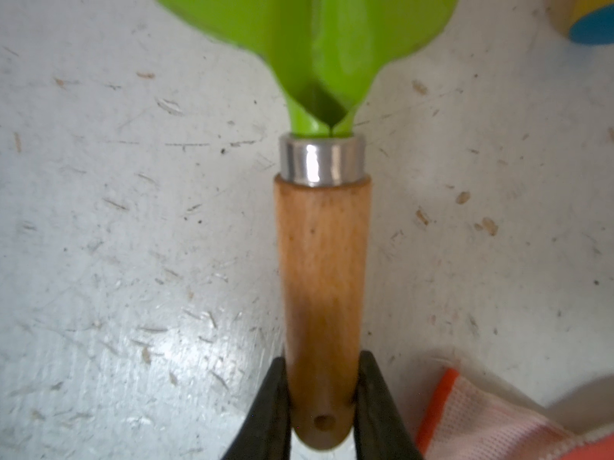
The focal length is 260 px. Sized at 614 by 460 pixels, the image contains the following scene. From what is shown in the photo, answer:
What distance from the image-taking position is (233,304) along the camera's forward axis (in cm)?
9.7

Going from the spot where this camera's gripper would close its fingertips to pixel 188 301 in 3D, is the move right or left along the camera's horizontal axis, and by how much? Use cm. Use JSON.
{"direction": "left", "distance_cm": 4.8}

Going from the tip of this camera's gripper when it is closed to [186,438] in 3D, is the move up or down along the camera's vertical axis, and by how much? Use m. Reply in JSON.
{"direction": "down", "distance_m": 0.025}

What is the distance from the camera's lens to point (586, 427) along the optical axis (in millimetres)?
100

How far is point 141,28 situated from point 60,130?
43 millimetres

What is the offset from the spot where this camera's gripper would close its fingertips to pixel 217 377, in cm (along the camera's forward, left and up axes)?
(0.4, 3.8, -0.3)

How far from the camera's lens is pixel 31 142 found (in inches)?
3.65

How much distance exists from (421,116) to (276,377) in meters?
0.098

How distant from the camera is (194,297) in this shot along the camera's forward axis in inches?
3.83

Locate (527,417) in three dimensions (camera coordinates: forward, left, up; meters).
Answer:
(0.098, -0.086, -0.068)

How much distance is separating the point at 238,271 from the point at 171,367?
4.2 cm

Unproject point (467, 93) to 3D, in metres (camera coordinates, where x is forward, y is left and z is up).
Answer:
(0.091, -0.059, 0.047)

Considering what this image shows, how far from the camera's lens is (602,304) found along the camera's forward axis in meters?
0.097

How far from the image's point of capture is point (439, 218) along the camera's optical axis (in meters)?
0.094

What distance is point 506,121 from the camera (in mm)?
91

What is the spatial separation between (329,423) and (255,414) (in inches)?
0.87

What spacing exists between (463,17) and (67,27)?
0.451 ft

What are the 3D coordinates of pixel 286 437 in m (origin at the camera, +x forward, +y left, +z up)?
(0.079, 0.006, -0.058)

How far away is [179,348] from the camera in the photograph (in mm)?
99

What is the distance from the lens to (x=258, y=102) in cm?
9.1

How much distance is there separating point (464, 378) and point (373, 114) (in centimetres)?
9.6

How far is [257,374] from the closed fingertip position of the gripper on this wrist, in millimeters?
24
